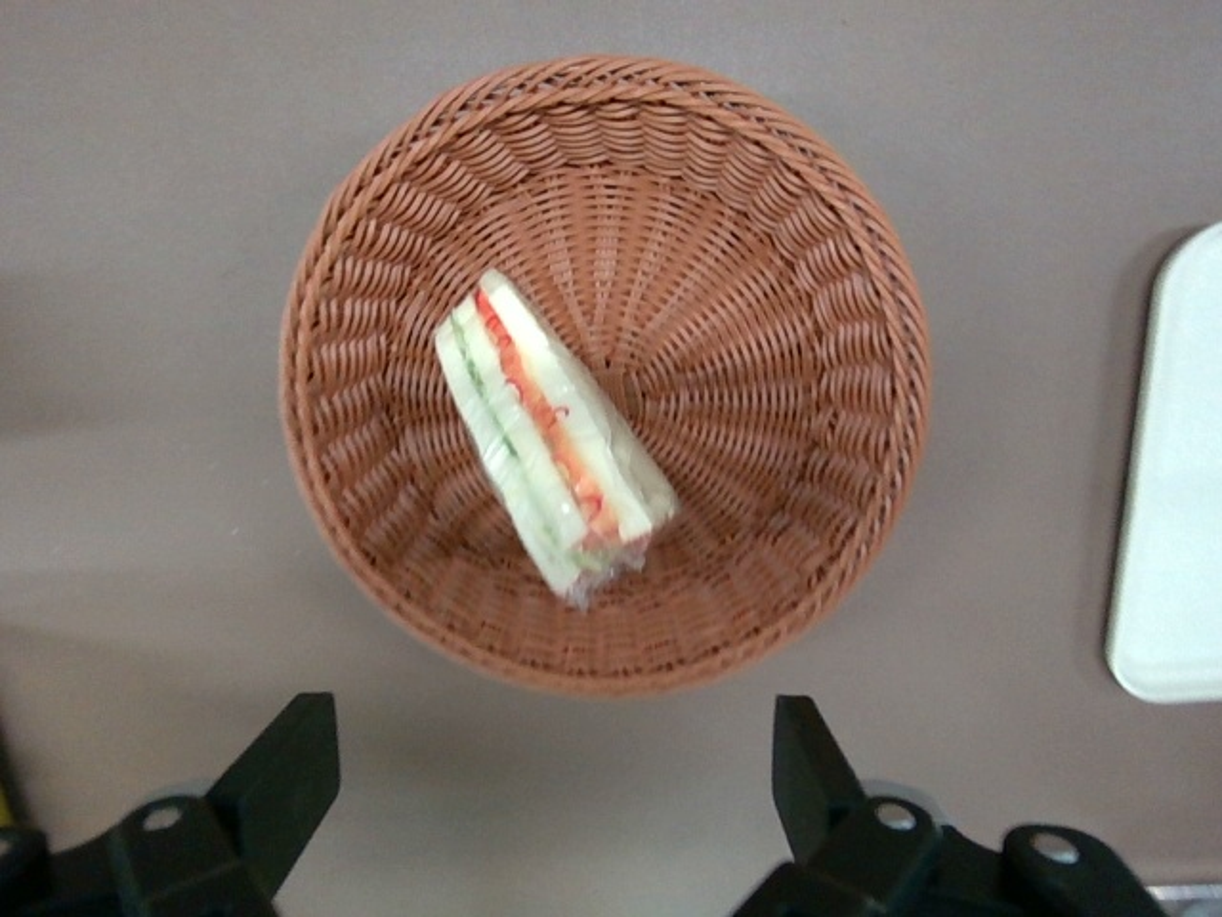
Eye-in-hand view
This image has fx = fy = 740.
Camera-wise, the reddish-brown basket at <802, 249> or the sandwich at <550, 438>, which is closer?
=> The sandwich, by the look of it.
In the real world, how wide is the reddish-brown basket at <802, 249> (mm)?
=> Approximately 287 millimetres.
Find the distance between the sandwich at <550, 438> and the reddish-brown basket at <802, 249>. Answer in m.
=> Roughly 0.151 metres in a straight line.
